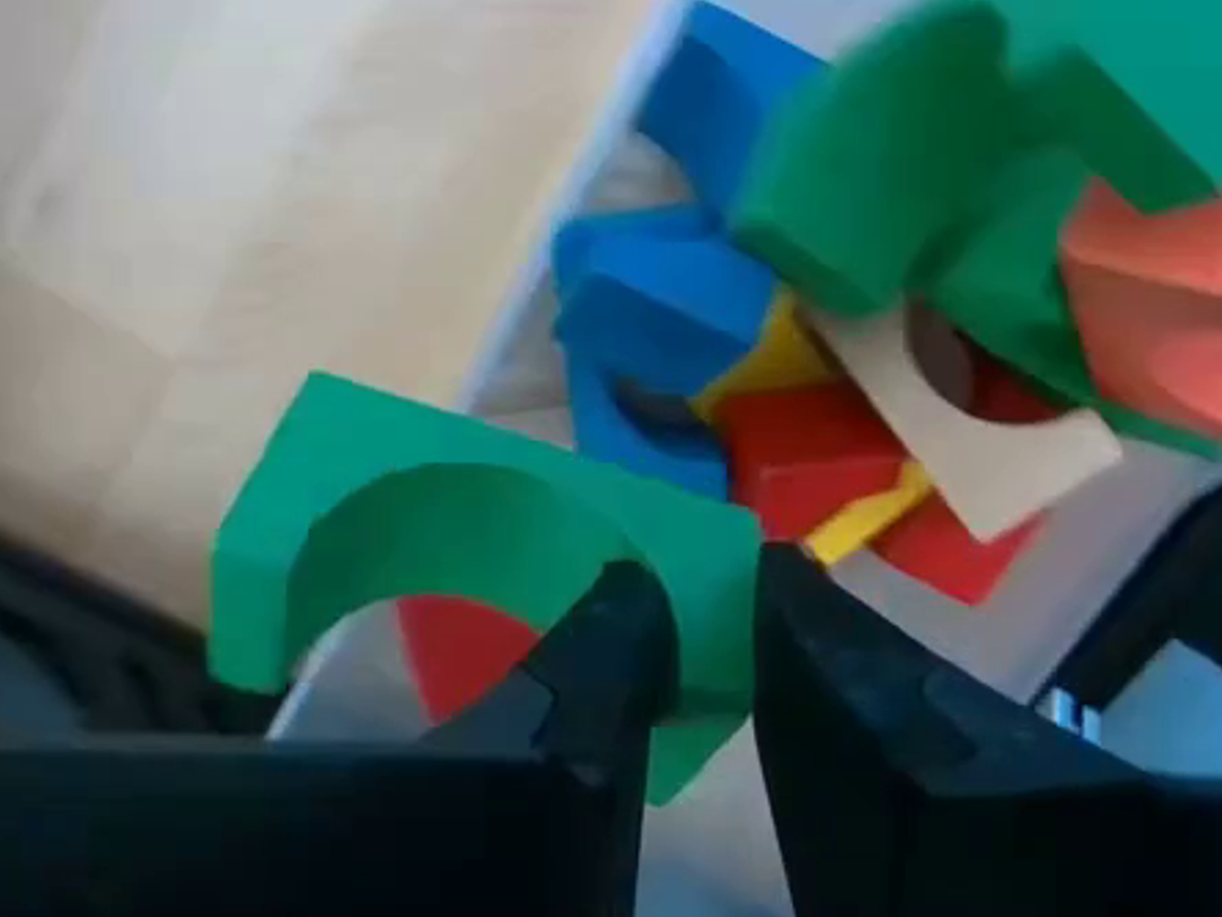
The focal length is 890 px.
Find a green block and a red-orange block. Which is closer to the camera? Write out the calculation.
Green block: pixel (1077, 48), depth ≈ 10.1 cm
Red-orange block: pixel (813, 447), depth ≈ 18.3 cm
Comparison: 10.1 < 18.3
Closer: green block
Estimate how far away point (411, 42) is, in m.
0.192
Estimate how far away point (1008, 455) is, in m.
0.169
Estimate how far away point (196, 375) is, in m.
0.213
